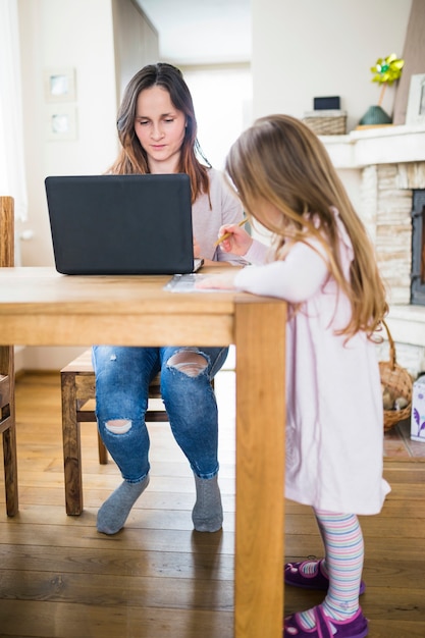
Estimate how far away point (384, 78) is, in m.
3.09
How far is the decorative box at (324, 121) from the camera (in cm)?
316.8
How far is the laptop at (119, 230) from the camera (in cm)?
125.8
